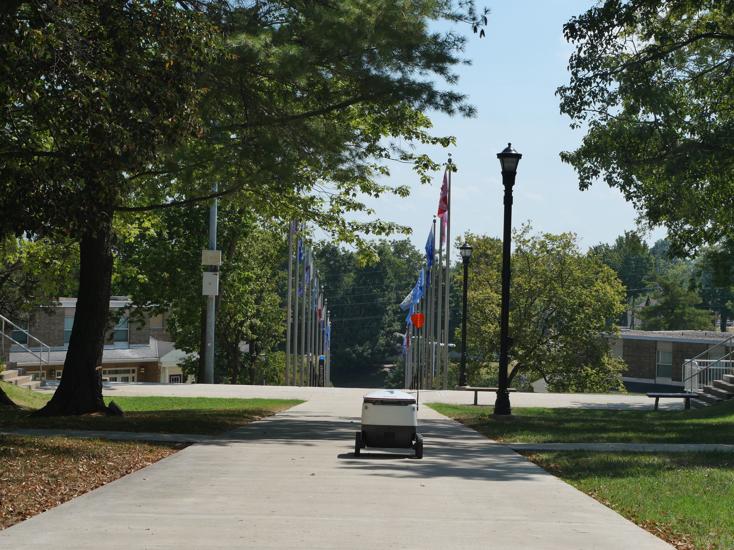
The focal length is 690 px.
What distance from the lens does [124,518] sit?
5.81m

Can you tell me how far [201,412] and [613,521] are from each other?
38.2ft

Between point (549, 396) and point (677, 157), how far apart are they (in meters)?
12.4

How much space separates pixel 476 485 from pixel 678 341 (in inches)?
1672

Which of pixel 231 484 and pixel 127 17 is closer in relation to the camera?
pixel 231 484

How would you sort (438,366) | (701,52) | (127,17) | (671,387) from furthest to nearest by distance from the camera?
(671,387)
(438,366)
(701,52)
(127,17)

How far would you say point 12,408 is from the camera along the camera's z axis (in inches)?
620

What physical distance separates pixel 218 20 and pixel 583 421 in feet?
39.0

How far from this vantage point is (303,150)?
1385 centimetres

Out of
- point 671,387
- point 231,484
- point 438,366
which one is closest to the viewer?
point 231,484

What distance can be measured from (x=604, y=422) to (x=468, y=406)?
5.12 meters

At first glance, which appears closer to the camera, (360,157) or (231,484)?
(231,484)

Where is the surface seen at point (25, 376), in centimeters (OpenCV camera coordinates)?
(-1218, 361, 2448)

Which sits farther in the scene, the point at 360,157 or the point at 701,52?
the point at 701,52

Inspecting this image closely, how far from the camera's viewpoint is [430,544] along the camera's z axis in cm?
522

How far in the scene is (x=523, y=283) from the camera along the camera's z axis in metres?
43.0

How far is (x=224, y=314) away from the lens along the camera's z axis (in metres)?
42.8

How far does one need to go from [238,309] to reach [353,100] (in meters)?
26.3

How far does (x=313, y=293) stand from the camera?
5056cm

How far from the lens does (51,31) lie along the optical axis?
29.9 feet

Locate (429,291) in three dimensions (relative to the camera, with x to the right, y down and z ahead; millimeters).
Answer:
(3491, 911, 38312)

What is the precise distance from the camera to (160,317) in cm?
5828

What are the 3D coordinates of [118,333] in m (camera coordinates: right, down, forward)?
(-16.32, 3.84, 45.16)
